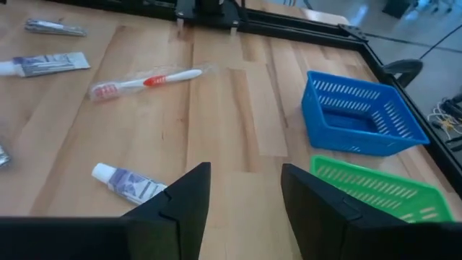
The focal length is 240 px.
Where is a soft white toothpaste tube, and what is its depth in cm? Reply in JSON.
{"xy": [31, 66], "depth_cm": 29.8}
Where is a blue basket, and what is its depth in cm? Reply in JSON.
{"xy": [359, 120], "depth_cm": 38.7}
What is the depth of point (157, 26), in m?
0.444
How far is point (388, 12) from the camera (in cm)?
332.0
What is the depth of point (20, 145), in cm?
24.9
